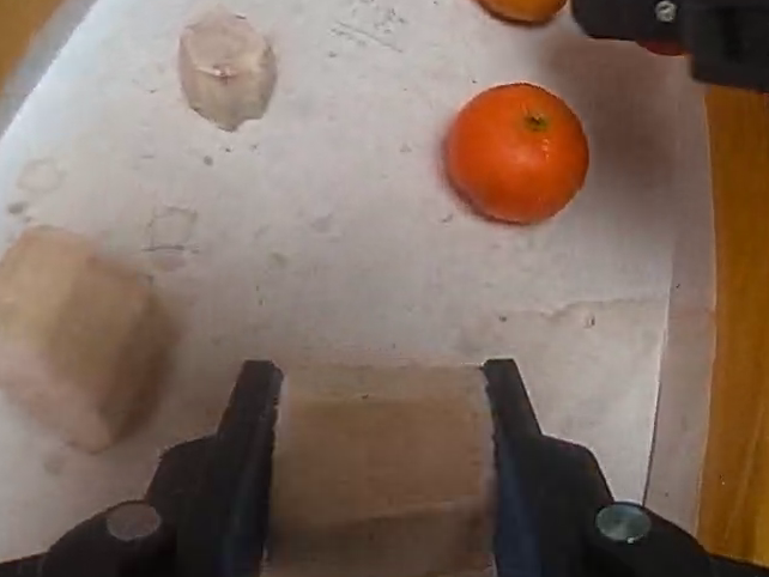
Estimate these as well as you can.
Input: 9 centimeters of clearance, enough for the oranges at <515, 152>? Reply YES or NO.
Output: YES
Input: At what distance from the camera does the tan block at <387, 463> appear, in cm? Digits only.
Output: 9.6
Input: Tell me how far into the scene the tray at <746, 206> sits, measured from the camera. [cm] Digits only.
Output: 16.9
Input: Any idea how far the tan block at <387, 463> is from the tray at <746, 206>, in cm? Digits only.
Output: 12.3
